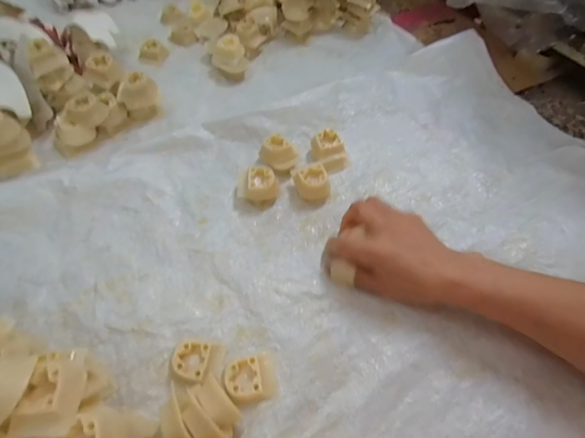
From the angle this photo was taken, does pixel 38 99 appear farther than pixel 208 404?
Yes

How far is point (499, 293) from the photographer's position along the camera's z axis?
0.280 meters

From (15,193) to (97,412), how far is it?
280 mm

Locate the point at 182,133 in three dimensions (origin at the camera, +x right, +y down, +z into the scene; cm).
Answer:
(-13.9, -10.9, 43.9)

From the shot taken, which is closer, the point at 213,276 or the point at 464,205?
the point at 213,276

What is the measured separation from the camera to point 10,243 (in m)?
0.365

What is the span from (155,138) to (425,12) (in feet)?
1.864

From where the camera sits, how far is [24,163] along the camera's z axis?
418mm

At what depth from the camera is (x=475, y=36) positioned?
527 mm

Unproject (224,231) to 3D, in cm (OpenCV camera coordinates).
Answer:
(-7.4, 1.4, 37.7)

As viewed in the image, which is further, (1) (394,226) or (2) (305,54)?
(2) (305,54)

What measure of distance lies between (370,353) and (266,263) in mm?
131

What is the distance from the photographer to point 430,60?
1.725ft

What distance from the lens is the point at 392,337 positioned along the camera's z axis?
1.043ft

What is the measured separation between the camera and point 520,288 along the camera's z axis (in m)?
0.276

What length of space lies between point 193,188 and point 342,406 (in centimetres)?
27.8

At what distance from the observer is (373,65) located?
538 millimetres

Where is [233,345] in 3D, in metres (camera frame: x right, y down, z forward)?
(-0.054, 0.115, 0.313)

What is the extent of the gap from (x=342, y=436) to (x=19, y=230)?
382 millimetres

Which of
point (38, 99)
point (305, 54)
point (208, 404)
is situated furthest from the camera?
point (305, 54)

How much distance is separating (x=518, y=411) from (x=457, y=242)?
6.28 inches

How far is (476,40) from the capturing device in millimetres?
524

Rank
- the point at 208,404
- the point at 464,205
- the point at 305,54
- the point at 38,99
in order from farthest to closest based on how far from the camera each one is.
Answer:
the point at 305,54 > the point at 38,99 > the point at 464,205 > the point at 208,404
